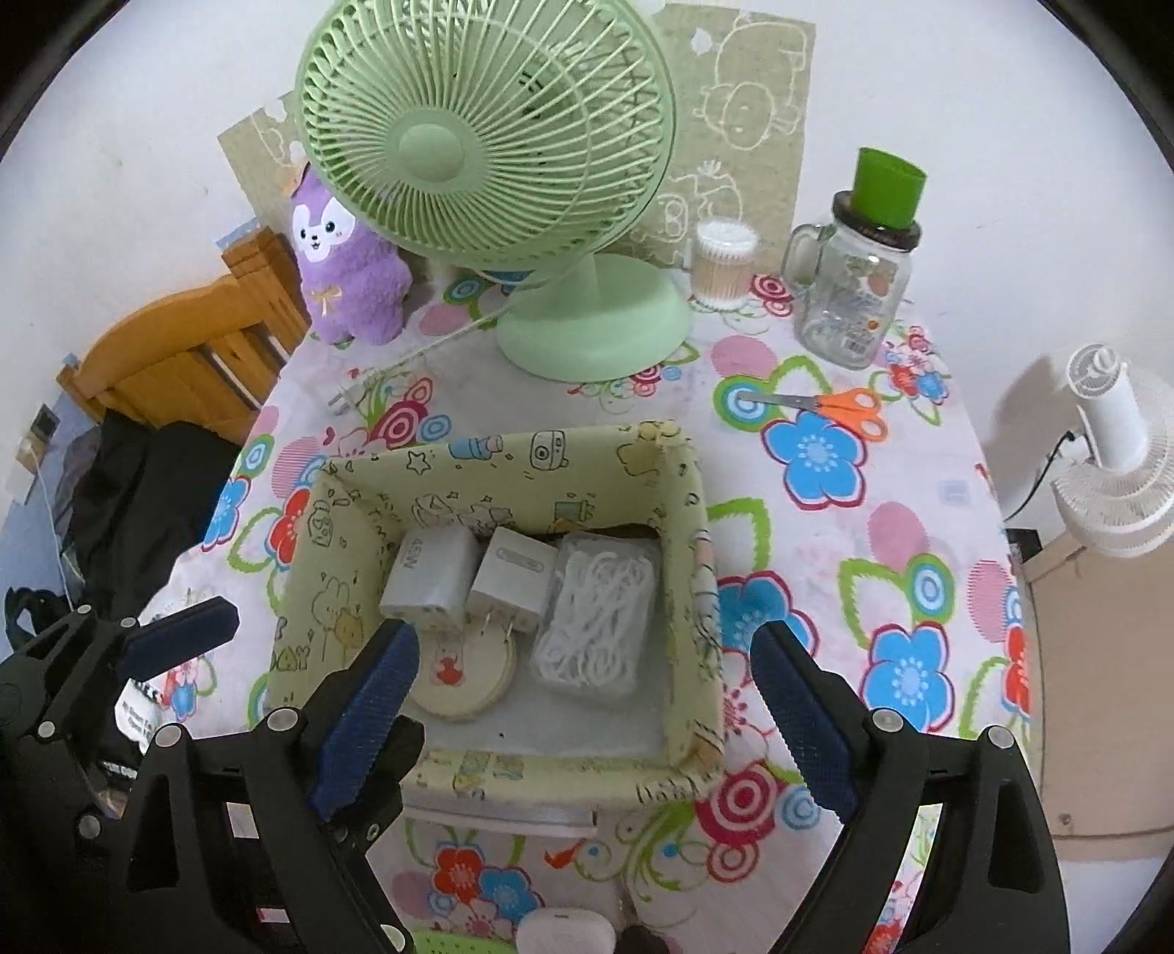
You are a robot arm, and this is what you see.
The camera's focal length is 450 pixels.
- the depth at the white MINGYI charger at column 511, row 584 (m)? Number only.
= 0.230
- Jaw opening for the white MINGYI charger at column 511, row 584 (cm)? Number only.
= 4.0
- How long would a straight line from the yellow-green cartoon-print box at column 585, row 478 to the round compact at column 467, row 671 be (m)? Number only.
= 0.124
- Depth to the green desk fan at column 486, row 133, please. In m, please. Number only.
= 0.146
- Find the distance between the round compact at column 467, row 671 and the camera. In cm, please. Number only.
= 23.2
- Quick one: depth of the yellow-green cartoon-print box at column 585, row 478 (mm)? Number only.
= 219
